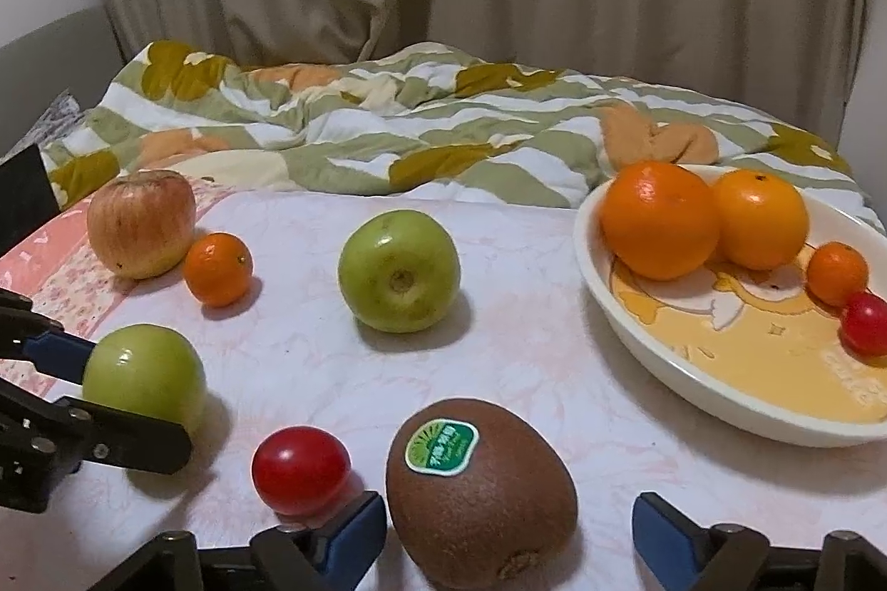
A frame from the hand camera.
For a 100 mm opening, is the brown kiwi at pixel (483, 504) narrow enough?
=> yes
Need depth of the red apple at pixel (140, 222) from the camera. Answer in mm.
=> That's 232 mm.
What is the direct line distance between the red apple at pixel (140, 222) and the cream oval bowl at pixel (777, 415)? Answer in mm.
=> About 312 mm apart.
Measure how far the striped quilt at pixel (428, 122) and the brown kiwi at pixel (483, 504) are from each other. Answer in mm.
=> approx 881 mm
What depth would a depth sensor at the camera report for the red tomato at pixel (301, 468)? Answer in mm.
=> 155 mm.
